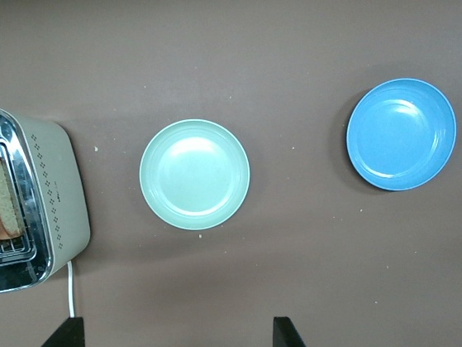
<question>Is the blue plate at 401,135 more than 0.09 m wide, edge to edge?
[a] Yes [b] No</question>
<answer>[a] Yes</answer>
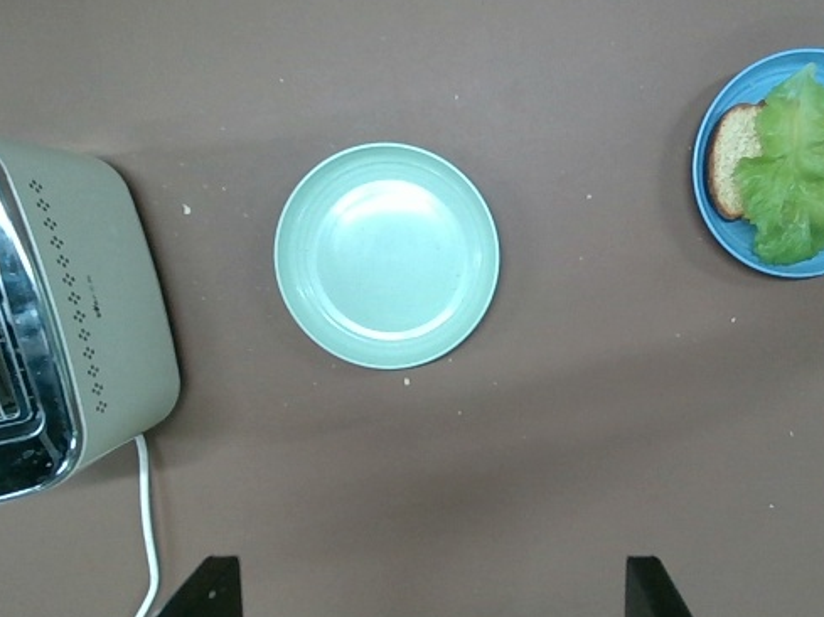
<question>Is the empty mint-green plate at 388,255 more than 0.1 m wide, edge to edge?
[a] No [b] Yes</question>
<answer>[b] Yes</answer>
